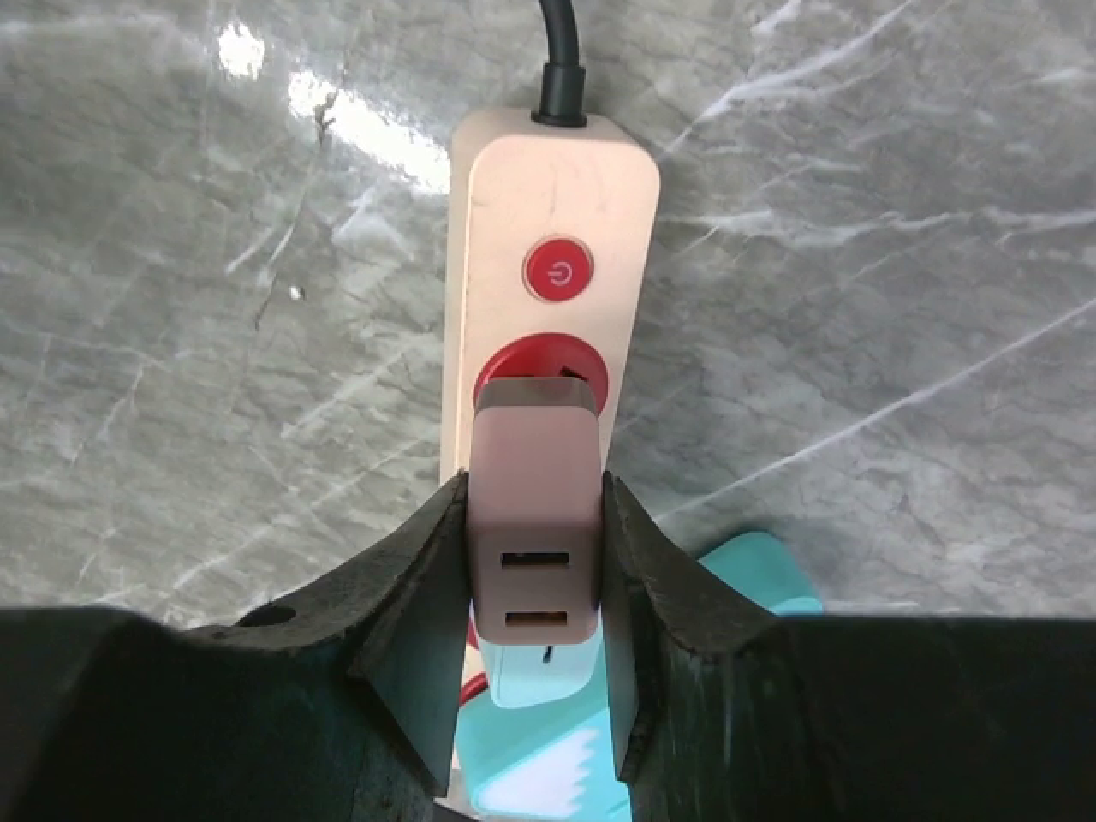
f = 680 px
(1) Which one is more distant from the lens: the teal charger or the beige power strip?
Solution: teal charger
(2) Give your best guess for how wide the red button at (557,266) is. (in mm) Number only.
Solution: 16
(3) Give me the depth of the red button at (557,266). (in mm) Number only.
Solution: 159
